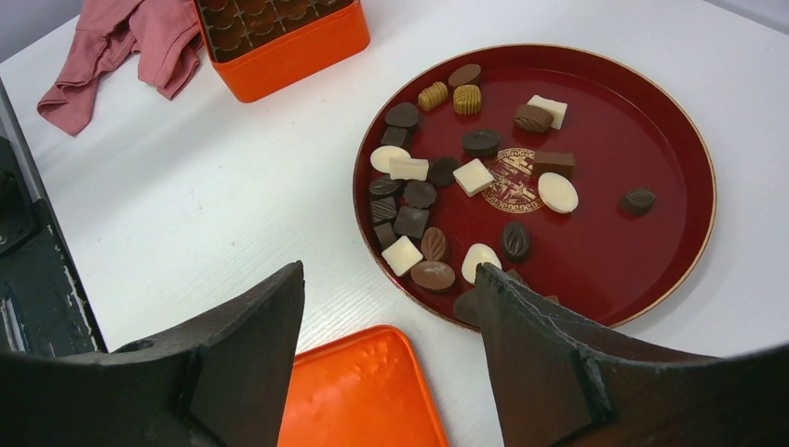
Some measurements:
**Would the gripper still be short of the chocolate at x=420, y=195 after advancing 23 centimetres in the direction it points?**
no

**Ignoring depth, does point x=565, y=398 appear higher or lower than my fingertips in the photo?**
lower

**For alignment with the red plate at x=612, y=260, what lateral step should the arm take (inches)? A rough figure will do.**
right: 7 inches

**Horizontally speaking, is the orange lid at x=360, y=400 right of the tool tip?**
no

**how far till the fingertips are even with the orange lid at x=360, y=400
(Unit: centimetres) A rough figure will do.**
1 centimetre

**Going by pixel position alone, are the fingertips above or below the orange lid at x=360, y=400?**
above

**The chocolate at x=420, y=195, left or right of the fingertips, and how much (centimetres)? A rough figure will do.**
right: 3 centimetres

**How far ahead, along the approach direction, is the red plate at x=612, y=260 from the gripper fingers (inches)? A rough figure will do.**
4 inches

